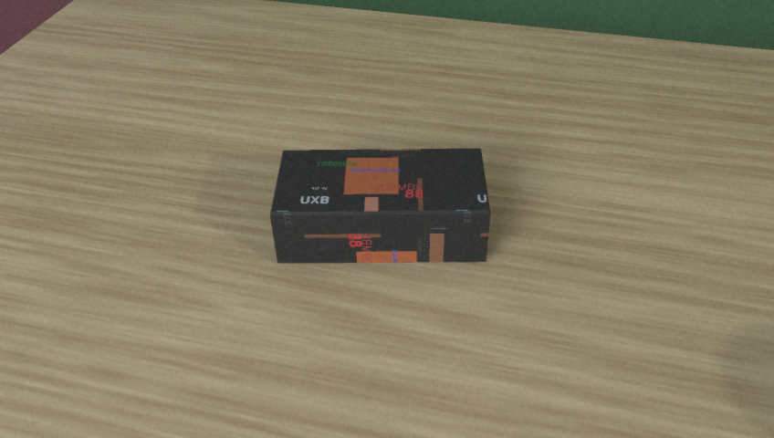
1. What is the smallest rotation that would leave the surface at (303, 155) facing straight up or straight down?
0 degrees
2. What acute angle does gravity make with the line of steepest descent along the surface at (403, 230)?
0 degrees
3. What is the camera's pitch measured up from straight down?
49 degrees
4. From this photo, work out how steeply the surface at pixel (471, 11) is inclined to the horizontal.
90 degrees
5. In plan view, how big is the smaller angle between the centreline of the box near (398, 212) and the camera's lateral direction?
1 degree
